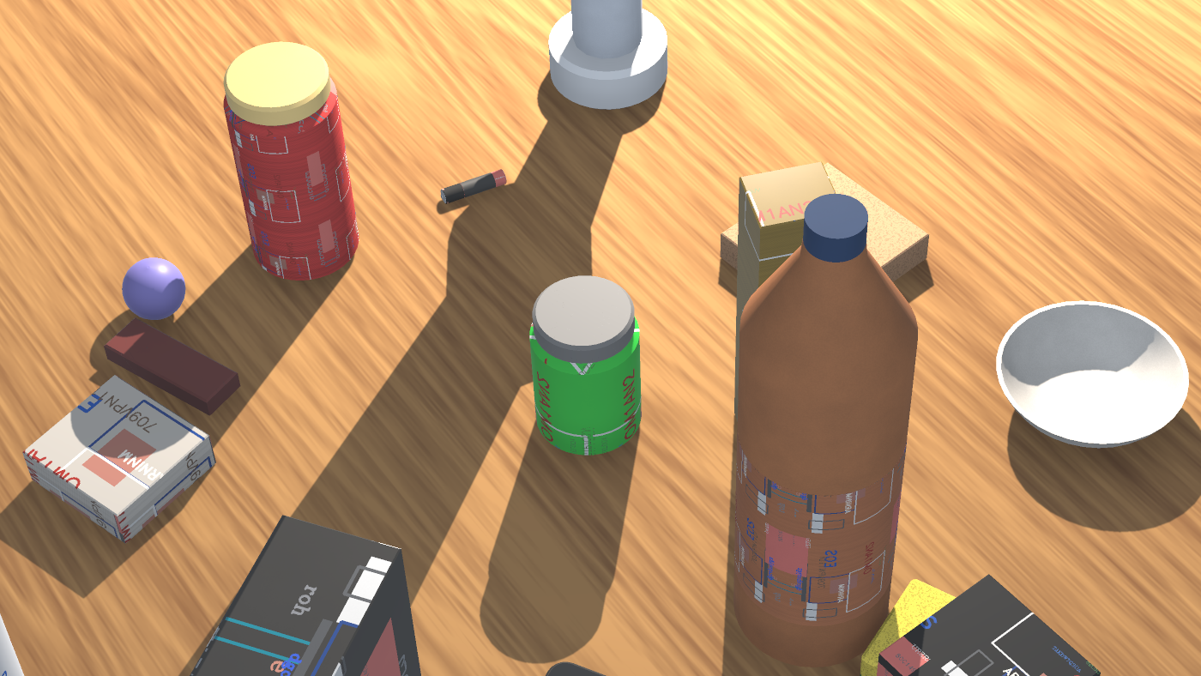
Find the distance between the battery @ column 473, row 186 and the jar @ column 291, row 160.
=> approximately 0.5 feet
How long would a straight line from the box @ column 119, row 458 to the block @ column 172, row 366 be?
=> approximately 0.3 feet
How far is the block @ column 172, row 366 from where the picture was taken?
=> approximately 4.6 feet
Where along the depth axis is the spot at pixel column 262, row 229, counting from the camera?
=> approximately 4.8 feet
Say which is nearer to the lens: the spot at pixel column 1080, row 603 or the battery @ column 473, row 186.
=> the spot at pixel column 1080, row 603
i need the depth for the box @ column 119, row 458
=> approximately 4.4 feet
